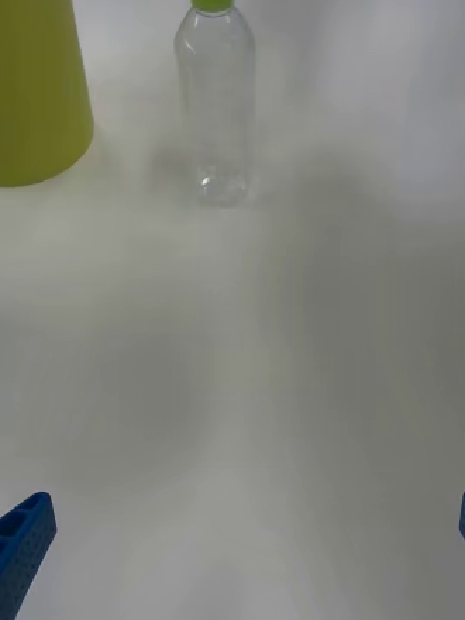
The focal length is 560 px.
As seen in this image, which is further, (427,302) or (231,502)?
(427,302)

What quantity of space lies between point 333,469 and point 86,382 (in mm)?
213

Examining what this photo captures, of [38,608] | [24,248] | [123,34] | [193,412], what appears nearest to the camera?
[38,608]

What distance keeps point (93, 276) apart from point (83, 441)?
0.16m

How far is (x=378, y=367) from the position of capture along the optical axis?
457 mm

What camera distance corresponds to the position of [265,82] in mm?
663

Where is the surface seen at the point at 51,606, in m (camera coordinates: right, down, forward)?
(-0.126, 0.206, 0.376)

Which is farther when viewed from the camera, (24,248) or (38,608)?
(24,248)

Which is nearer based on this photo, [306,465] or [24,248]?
[306,465]

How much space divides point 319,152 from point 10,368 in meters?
0.38

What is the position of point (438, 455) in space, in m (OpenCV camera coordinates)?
(0.160, 0.113, 0.413)

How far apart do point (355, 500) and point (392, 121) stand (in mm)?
422

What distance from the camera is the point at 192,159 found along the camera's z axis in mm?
539

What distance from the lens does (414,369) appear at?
45.3 cm

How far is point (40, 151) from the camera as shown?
1.858ft

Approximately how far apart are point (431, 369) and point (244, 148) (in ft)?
0.84

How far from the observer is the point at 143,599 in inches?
14.73

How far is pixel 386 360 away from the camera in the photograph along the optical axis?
46.0 centimetres

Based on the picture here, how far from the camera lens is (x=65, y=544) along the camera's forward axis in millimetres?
397

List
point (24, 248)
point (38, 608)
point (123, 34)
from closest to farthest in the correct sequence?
point (38, 608)
point (24, 248)
point (123, 34)

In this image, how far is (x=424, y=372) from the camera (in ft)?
1.48

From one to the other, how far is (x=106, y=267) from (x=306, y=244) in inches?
7.47

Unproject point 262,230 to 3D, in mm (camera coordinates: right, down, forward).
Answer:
(30, -76, 542)
